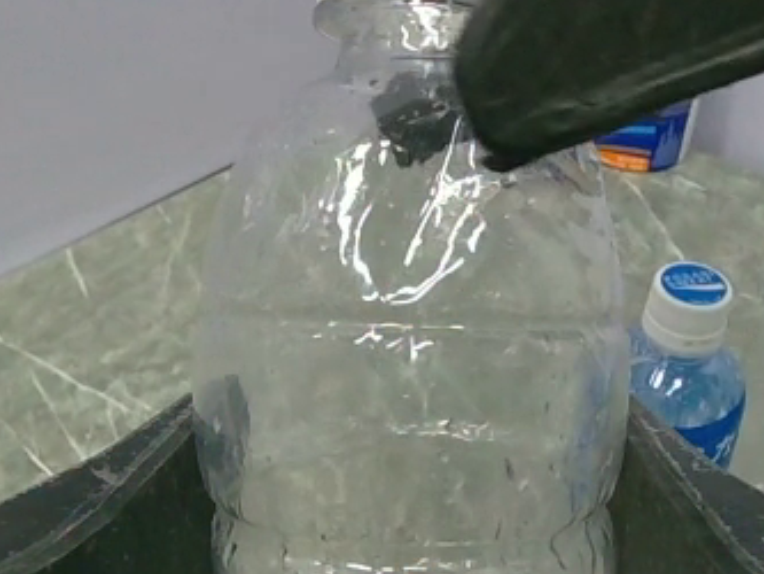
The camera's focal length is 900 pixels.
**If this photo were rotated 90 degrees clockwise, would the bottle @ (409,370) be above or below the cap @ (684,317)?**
Above

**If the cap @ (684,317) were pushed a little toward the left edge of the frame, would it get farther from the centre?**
No

